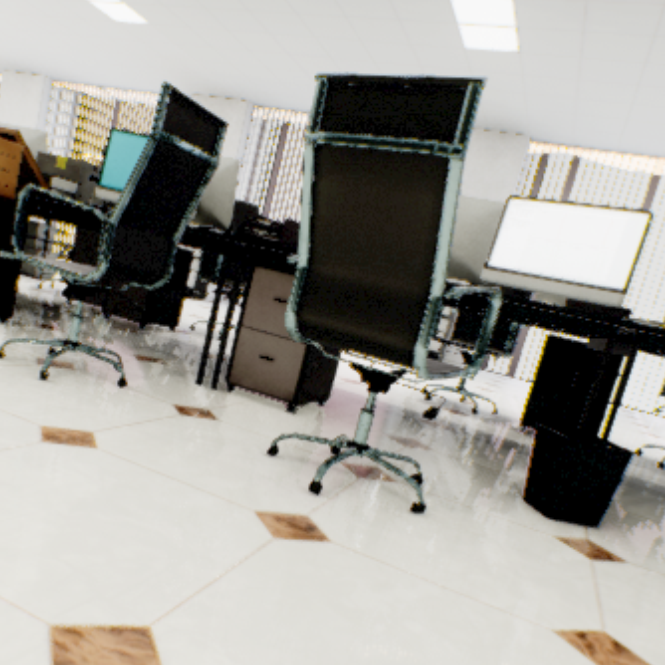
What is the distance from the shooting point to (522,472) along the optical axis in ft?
9.87

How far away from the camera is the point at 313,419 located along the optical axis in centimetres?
301

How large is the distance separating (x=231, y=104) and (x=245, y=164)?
871 mm

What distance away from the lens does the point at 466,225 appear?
3.62 meters

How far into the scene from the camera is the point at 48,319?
4.00 m

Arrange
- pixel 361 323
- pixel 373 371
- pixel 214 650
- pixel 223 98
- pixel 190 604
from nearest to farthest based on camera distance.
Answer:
1. pixel 214 650
2. pixel 190 604
3. pixel 361 323
4. pixel 373 371
5. pixel 223 98

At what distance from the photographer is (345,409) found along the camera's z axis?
3.49 meters

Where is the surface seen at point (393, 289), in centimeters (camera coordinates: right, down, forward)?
(16, -11, 187)

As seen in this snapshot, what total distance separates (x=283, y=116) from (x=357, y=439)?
8814 millimetres

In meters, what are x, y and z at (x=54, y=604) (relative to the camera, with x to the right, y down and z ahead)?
(-0.46, 0.45, 0.98)

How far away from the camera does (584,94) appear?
676 cm

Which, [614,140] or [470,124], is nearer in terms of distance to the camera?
[470,124]

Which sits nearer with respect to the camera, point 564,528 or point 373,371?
point 373,371

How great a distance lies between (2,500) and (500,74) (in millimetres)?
6522

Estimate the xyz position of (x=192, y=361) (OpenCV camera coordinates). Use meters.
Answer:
(-0.87, 0.19, 3.79)

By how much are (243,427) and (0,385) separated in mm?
924

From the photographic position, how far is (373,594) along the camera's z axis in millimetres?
1346

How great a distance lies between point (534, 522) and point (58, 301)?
4.22 m

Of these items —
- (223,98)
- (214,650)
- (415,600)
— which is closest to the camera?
(214,650)

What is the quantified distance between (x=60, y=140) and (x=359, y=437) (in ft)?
37.3

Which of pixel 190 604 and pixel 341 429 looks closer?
pixel 190 604

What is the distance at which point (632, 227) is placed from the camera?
3052 millimetres

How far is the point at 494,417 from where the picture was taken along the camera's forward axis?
4.69 m
